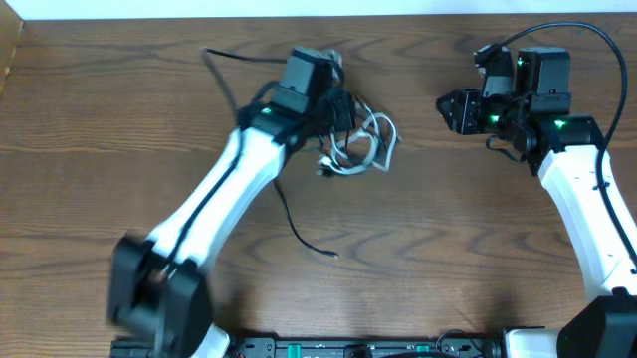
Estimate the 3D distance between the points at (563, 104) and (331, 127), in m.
0.32
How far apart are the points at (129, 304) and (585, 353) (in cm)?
44.6
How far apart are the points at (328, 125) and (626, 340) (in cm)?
44.8
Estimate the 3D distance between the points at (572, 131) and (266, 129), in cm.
35.7
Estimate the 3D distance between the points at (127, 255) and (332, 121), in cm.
37.0
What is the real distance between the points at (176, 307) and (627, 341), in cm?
41.2
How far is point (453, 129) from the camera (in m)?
0.71
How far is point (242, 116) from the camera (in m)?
0.56
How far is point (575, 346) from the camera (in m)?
0.45
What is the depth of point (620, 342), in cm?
40.3
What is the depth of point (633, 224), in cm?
45.1
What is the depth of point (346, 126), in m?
0.70
